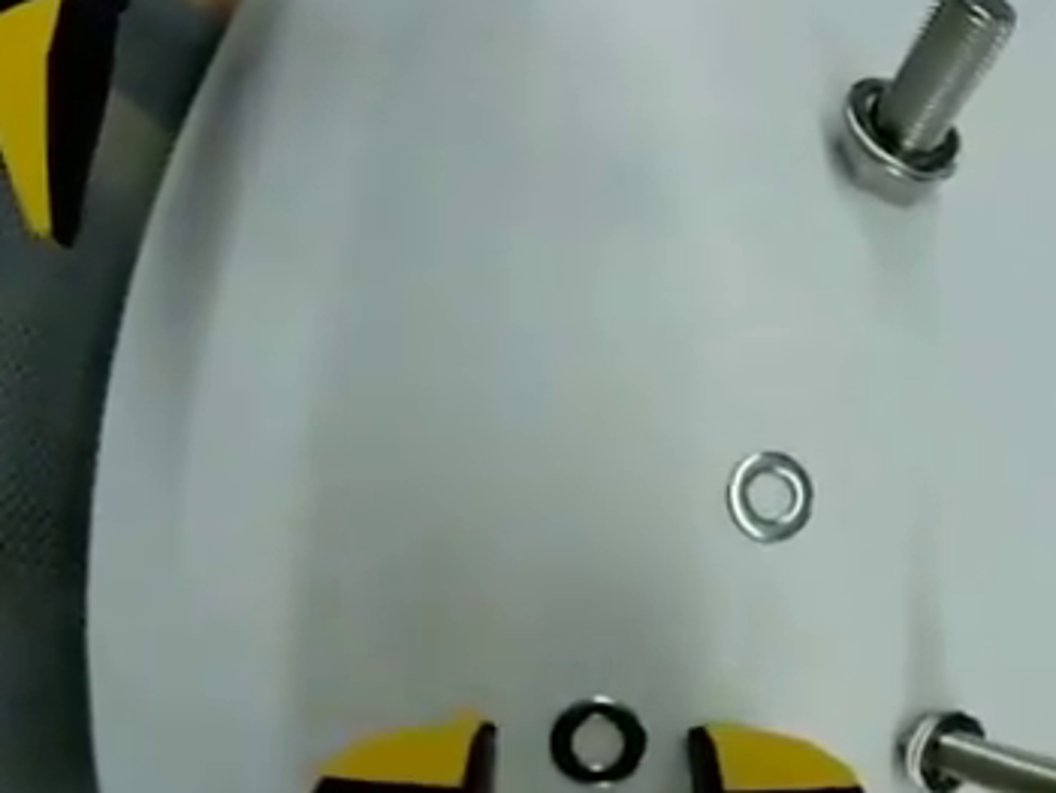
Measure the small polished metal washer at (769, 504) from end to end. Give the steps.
Actual size: about 1.9 cm
Edges: (769, 453), (769, 541)
Size in pixels = 541 - 453 = 88 px
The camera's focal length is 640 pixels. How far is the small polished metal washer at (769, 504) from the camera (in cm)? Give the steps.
Distance = focal length * actual size / size in pixels = 640 * 1.9 / 88 = 13.8 cm
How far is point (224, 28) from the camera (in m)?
0.18
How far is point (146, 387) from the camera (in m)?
0.14
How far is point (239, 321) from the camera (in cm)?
14.5
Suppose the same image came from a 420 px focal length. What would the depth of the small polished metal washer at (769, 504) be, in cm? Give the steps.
Distance = focal length * actual size / size in pixels = 420 * 1.9 / 88 = 9.1 cm
